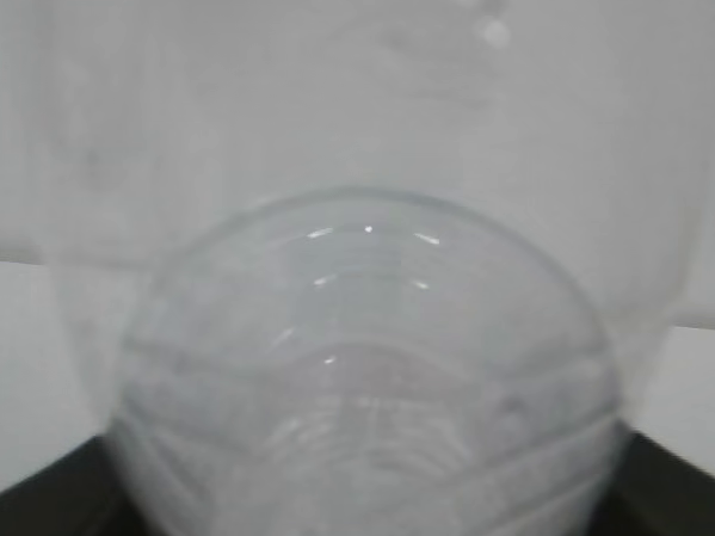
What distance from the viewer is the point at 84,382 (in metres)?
0.327

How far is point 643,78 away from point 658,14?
1.23 inches

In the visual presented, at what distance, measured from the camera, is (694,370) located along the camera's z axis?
0.340 m

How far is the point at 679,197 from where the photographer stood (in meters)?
0.333

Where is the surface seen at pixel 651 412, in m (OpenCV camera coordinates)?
(0.157, 0.077, 0.317)

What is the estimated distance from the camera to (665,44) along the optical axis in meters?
0.288

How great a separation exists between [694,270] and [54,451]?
36.9 centimetres

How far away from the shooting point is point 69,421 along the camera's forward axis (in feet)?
1.010

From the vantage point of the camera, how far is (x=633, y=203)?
33.9 cm

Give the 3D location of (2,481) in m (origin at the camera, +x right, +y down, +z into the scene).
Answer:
(-0.165, 0.099, 0.281)

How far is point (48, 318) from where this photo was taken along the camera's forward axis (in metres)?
0.367

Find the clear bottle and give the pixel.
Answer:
[363,373]

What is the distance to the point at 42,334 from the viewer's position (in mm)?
356

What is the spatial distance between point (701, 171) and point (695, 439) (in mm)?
143

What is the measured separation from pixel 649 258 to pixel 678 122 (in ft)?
0.279
